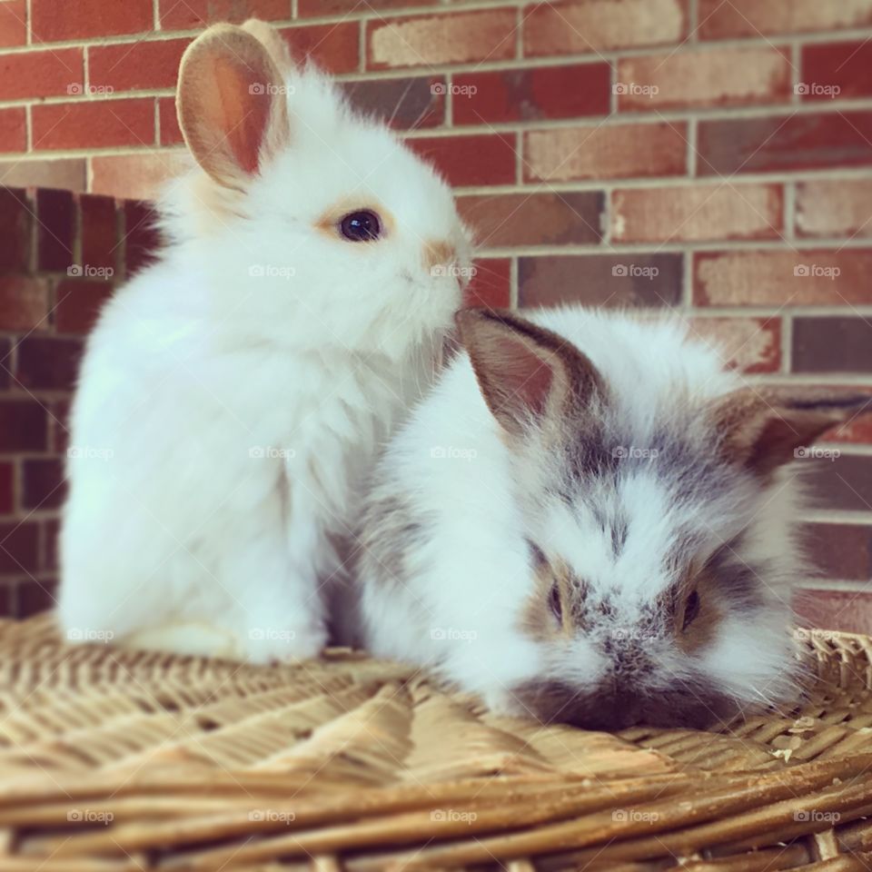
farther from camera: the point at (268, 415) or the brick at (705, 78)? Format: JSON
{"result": "brick at (705, 78)"}
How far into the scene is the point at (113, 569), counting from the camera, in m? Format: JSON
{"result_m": 1.42}
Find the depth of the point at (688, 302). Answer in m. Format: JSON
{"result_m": 1.80}
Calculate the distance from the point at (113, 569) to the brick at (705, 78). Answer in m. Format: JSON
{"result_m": 0.84}
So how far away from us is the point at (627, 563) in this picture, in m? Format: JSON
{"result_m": 1.24}
